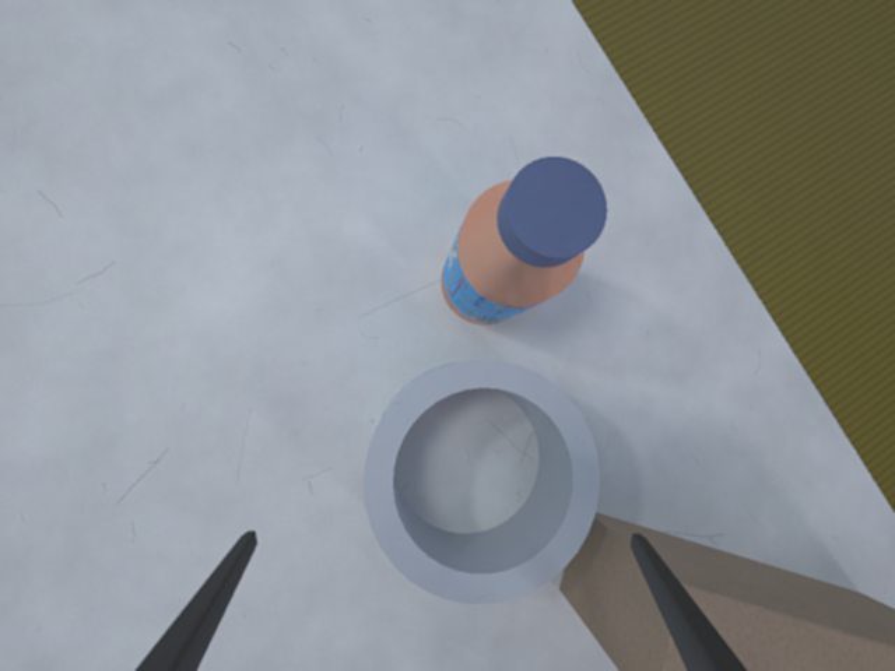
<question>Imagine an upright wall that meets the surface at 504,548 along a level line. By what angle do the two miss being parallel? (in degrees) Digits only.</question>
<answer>0</answer>
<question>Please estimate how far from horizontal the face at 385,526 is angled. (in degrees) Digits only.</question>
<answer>0</answer>
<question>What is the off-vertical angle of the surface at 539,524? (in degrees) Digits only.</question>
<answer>0</answer>
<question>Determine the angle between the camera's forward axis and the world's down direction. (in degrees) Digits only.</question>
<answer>7</answer>
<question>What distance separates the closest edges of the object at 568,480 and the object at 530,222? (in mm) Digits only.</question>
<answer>20</answer>
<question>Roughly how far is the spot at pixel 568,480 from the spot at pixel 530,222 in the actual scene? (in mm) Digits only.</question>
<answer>121</answer>
